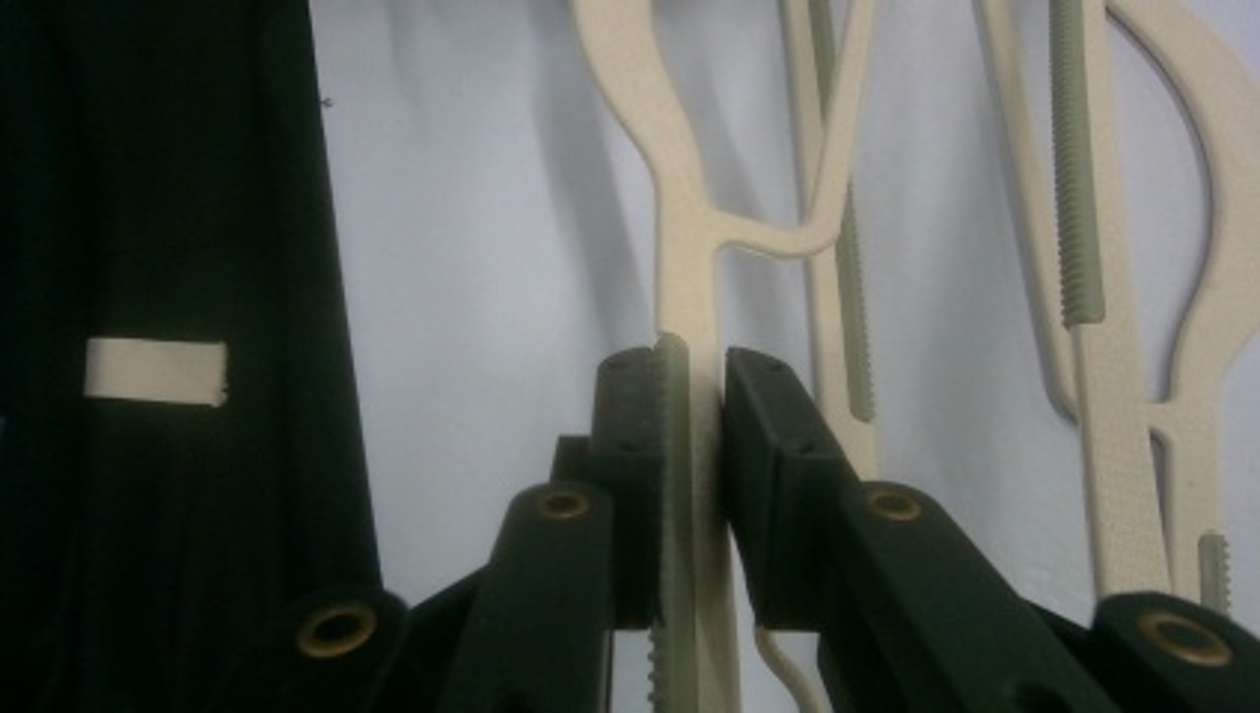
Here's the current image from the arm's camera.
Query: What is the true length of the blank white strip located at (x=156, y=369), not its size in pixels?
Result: Taking its longest dimension, the blank white strip located at (x=156, y=369) measures about 1.8 inches.
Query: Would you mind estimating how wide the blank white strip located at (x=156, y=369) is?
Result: The blank white strip located at (x=156, y=369) has a width of 0.8 inches.
